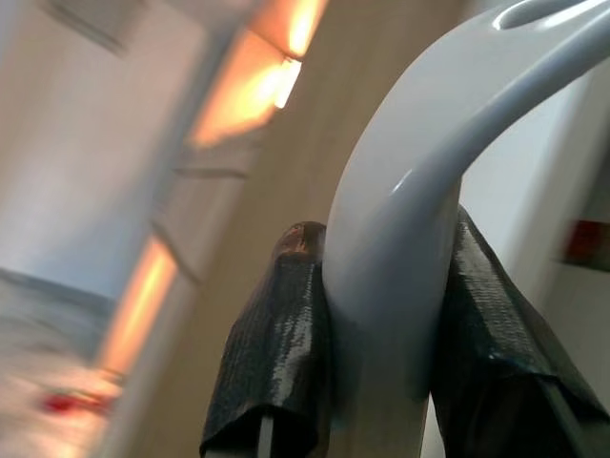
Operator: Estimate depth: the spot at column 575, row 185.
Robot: 888 mm
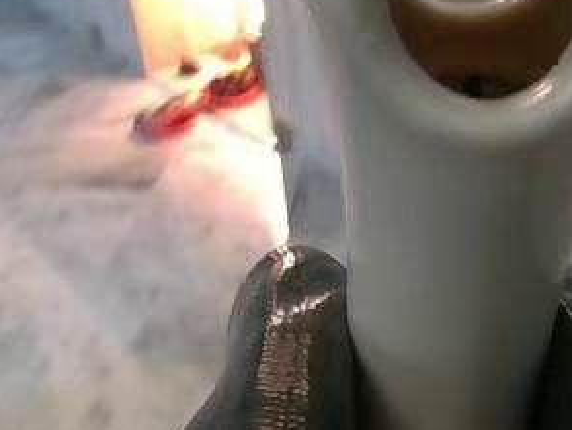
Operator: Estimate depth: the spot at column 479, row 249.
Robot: 64 mm
